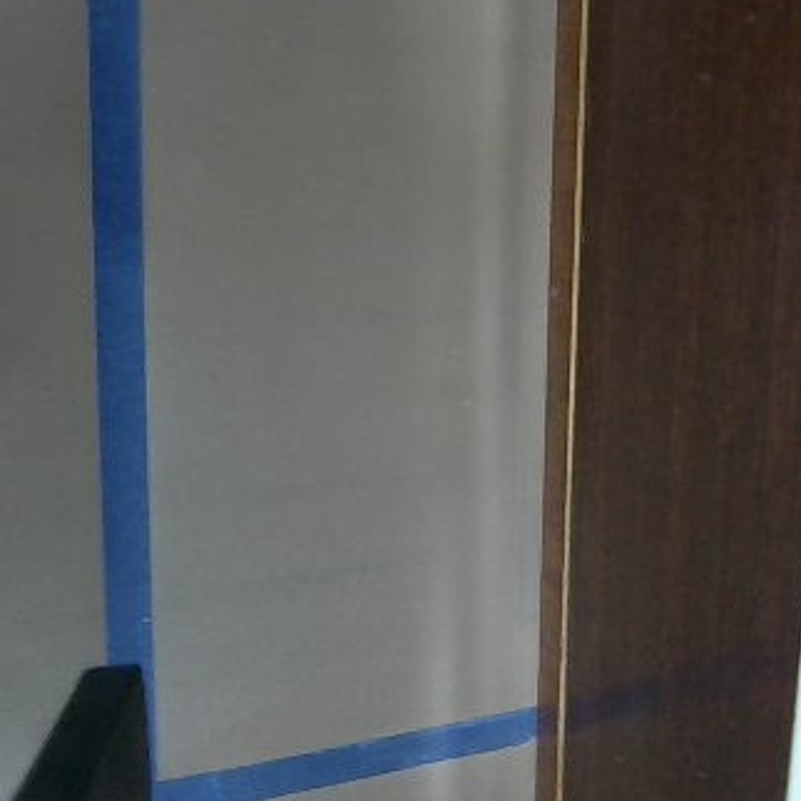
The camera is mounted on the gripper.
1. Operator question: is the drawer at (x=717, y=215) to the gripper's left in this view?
nope
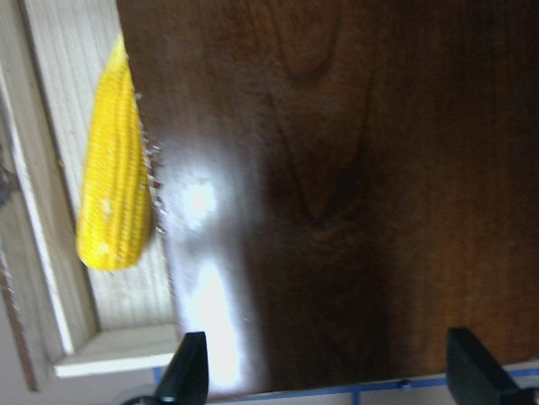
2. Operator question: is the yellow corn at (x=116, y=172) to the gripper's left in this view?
yep
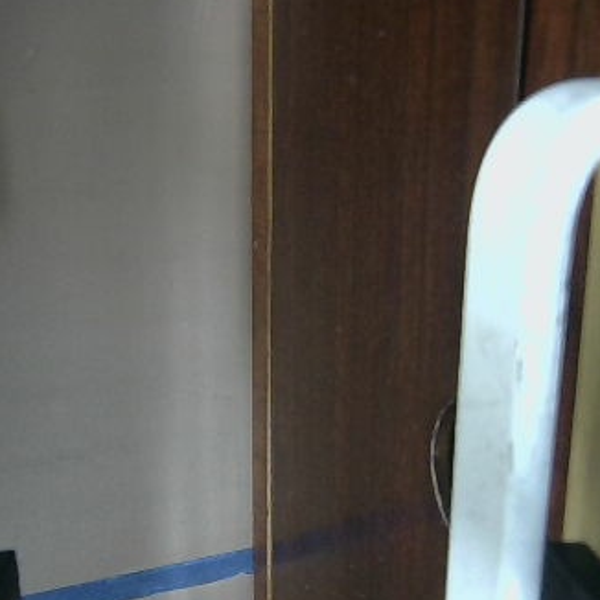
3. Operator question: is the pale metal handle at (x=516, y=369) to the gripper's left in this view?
nope
